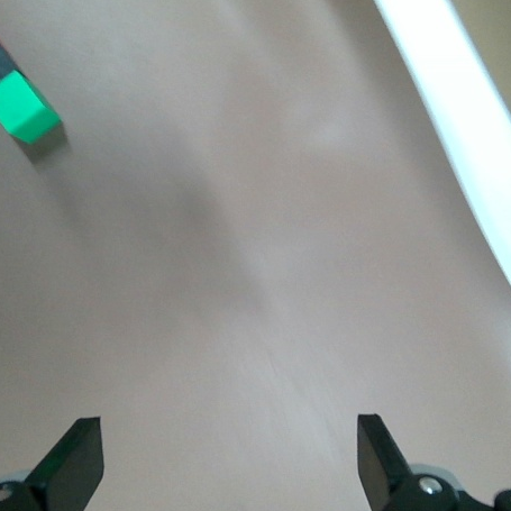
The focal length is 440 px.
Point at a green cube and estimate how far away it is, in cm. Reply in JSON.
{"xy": [25, 113], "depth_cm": 32.8}
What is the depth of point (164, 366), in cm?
36.8
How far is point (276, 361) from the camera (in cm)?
37.8
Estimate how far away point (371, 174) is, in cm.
39.0
